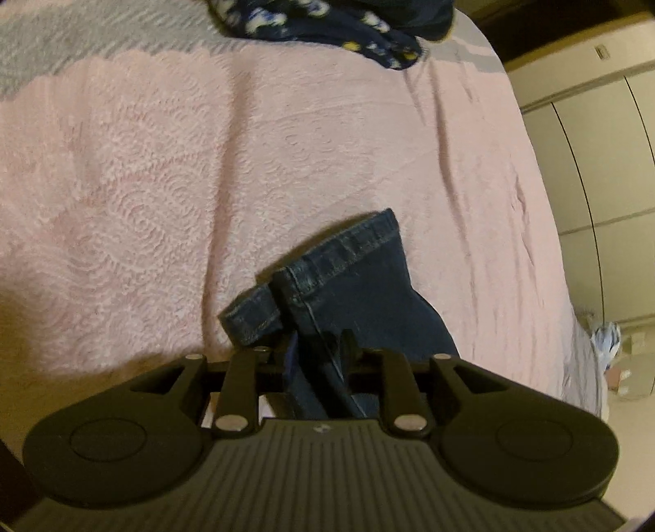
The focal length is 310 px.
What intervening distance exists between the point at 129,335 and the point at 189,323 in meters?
0.03

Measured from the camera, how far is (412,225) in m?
0.28

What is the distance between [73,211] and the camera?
9.2cm

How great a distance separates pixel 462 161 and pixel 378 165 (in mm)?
241

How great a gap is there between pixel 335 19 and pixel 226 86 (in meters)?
0.13

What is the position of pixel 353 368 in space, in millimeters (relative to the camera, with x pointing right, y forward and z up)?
(11, 96, -36)

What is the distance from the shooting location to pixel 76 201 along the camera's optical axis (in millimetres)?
93

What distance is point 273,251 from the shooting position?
172 millimetres

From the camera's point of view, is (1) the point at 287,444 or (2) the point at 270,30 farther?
(2) the point at 270,30

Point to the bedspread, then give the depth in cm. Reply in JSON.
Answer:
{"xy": [163, 172], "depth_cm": 12.8}

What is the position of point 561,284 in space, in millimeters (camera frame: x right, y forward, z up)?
(905, 880, -92)

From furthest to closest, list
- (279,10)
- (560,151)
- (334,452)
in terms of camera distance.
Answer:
(560,151) > (279,10) > (334,452)

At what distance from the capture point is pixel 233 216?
158 mm

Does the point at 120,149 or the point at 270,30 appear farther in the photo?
the point at 270,30

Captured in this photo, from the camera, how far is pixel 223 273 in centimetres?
14.9

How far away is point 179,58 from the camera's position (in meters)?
0.14

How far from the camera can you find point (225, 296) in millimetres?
148

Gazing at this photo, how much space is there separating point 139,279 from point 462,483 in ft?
0.43
